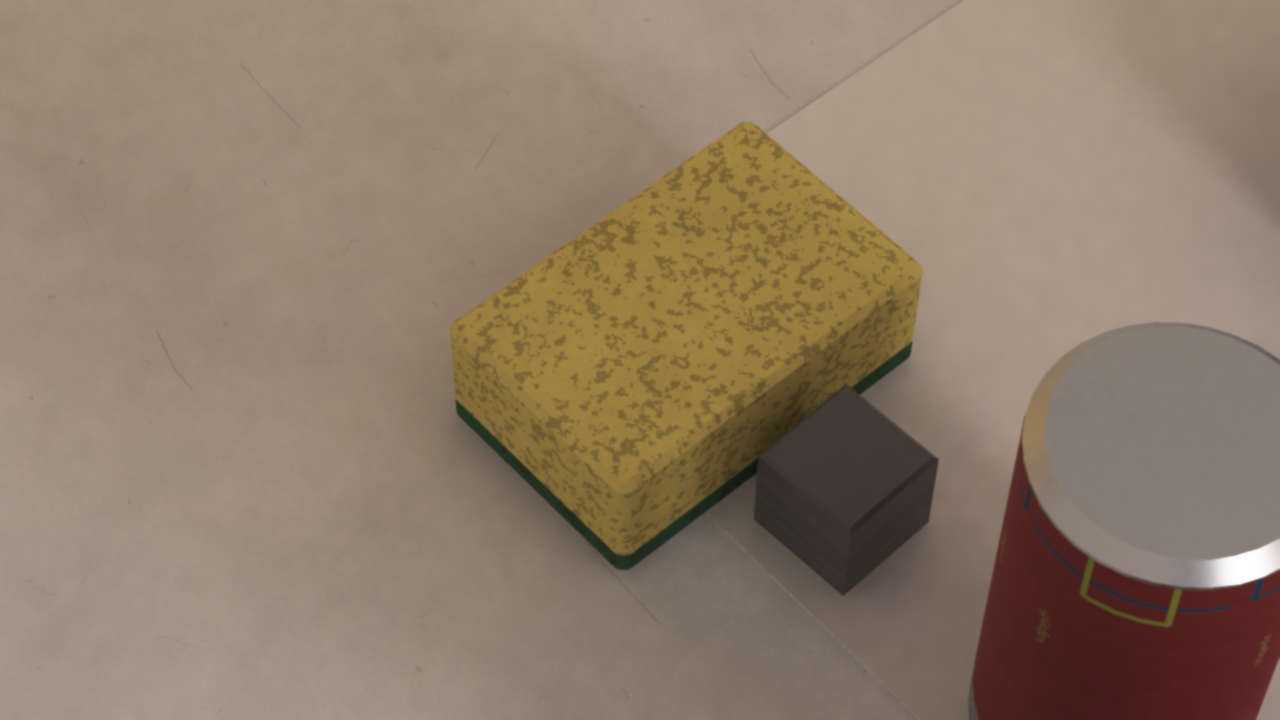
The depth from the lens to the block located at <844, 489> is seventy centimetres.
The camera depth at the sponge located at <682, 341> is seventy-two centimetres.
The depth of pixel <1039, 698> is sixty-four centimetres.
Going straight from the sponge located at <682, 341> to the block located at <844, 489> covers six centimetres.
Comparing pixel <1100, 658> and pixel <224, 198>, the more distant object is pixel <224, 198>.
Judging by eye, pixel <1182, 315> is seventy-seven centimetres from the camera.
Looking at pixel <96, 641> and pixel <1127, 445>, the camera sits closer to pixel <1127, 445>.
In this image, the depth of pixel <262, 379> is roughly seventy-six centimetres.
